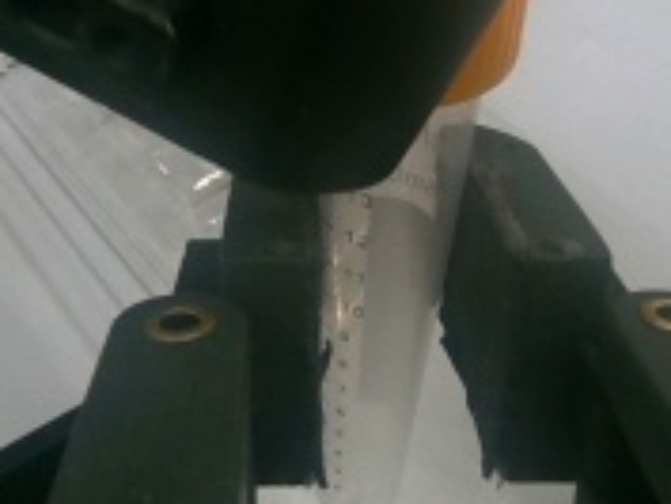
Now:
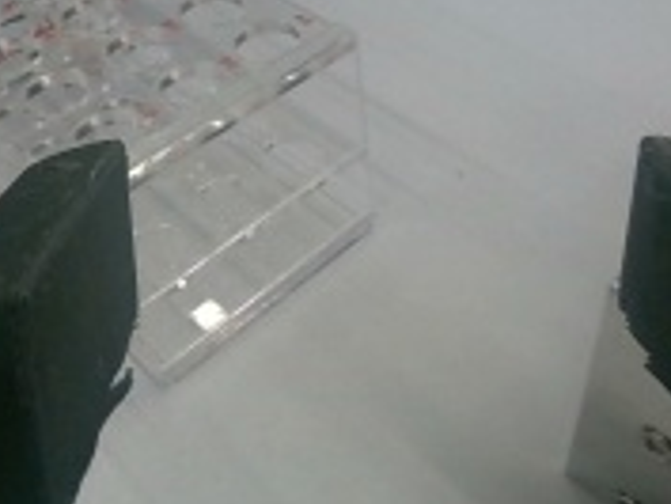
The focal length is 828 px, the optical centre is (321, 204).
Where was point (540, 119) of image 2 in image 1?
[639, 129]
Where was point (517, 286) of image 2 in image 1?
hidden
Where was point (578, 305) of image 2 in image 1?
out of view
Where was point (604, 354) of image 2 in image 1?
out of view
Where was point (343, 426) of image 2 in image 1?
[423, 449]
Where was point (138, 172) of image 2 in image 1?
hidden
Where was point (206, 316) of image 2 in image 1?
hidden
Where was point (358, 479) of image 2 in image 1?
out of view
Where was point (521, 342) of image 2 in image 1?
hidden
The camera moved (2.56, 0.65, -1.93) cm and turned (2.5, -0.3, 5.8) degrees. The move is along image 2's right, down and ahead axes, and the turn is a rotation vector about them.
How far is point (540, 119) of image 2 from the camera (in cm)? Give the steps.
In image 1: (639, 129)
Lens distortion: small
Without the rotation = (639, 129) rotated by (-2.5, 0.3, -5.8) degrees = (635, 133)
Disparity in x = 635 - 540 = 95 px
Pixels from centre = 635 - 321 = 314 px
Depth = (focal length * move right - pixels from centre * move ahead) / disparity = (828 * 2.56 - 314 * (-1.93)) / 95 = (2119.68 - (-606.02)) / 95 = 2725.7 / 95 = 28.7 cm
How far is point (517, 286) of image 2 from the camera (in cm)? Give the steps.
In image 1: hidden, so can't triangulate
Depth ~ 23.4 cm
